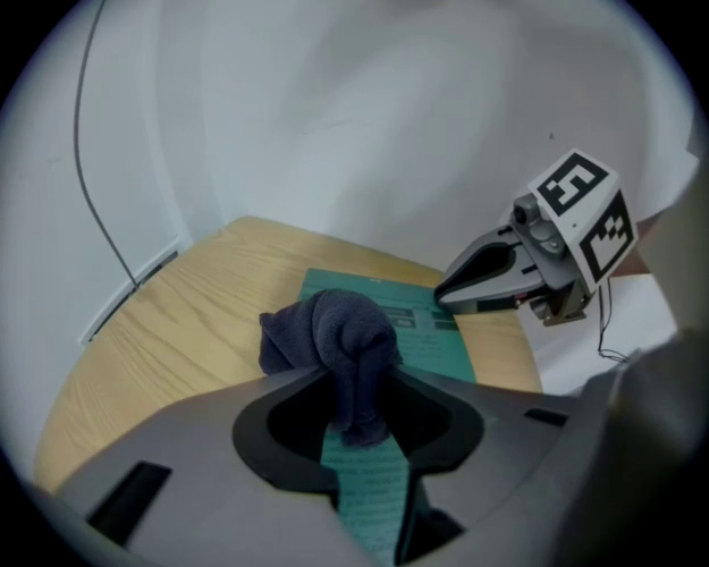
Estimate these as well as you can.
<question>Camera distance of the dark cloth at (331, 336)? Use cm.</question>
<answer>Around 9.7 cm.</answer>
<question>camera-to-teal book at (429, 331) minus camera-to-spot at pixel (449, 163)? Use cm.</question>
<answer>Something like -3.2 cm.</answer>
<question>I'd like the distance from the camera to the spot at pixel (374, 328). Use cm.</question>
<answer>Depth: 9.6 cm.</answer>
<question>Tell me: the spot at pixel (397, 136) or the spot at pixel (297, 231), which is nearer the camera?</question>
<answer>Pretty sure it's the spot at pixel (397, 136).</answer>
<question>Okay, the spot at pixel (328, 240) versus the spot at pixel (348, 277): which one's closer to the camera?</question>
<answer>The spot at pixel (348, 277), by the look of it.</answer>
